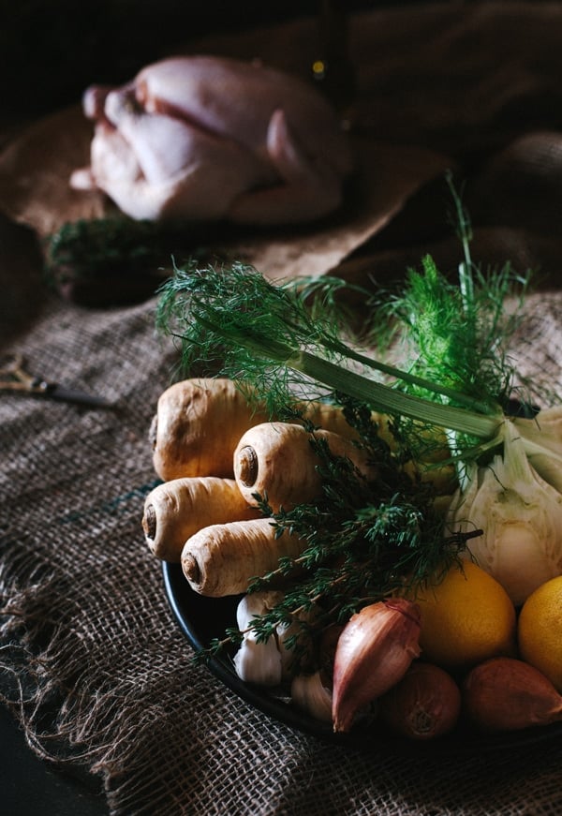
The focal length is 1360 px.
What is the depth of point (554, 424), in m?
0.864
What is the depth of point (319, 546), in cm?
76.6
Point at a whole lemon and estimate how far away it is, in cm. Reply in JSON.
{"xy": [465, 618], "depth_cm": 76.3}
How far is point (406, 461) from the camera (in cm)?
81.8
